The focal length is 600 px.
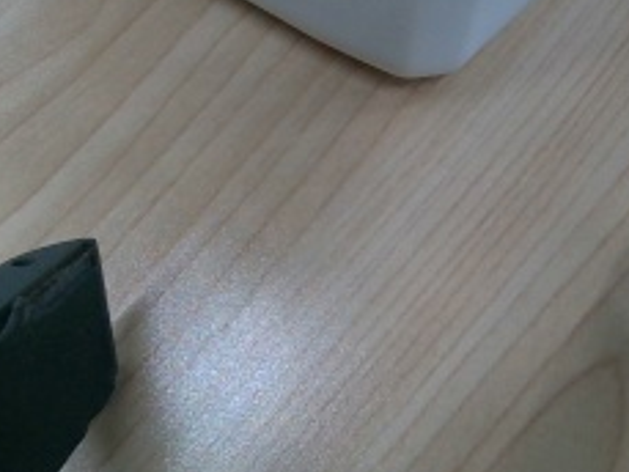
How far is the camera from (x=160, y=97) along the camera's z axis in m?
0.12

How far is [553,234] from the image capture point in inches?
4.21

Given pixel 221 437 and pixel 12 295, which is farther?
pixel 221 437

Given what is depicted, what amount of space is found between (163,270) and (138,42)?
54 millimetres

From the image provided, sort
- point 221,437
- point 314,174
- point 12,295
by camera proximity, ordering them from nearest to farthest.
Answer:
point 12,295 → point 221,437 → point 314,174

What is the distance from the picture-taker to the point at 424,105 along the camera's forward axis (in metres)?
0.12

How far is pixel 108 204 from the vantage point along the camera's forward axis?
114 mm

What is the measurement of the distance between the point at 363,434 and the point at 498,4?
8.1 centimetres

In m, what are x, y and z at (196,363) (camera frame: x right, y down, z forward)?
(-0.019, 0.021, 0.100)

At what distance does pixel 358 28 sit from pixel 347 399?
6.8 centimetres

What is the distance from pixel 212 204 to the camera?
4.46 inches

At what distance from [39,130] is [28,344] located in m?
0.06

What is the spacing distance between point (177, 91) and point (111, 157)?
0.02m

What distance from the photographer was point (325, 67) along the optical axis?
12.7cm

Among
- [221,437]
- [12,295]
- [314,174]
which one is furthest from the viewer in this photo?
[314,174]

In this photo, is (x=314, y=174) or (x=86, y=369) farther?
(x=314, y=174)

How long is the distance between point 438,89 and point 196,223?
0.06 metres

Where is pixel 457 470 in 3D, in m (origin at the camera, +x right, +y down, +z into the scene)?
(0.022, 0.037, 0.090)

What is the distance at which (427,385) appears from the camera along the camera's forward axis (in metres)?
0.10

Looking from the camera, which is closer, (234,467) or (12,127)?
(234,467)

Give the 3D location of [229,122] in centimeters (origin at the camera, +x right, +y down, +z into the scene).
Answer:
(-1.6, -2.2, 12.1)

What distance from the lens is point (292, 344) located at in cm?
10.1

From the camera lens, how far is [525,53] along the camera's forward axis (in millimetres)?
126
